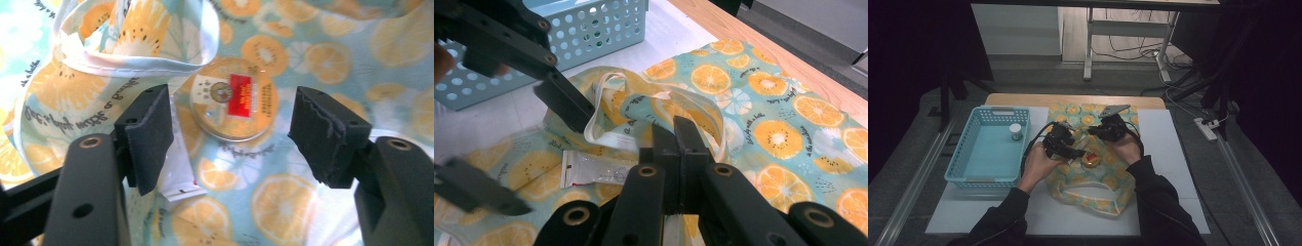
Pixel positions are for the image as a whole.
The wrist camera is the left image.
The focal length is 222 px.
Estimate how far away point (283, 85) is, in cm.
21.3
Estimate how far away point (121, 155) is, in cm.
7.6
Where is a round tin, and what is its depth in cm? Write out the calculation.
Position in the image: (233, 105)
Endpoints: (190, 104), (276, 94)
Size in pixels = √((276 − 190)² + (104 − 94)²) = 87 px
Real size ≈ 7.1 cm
Depth = focal length × real size ÷ size in pixels = 222 × 7.1 ÷ 87 = 18.1 cm
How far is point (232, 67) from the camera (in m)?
0.185
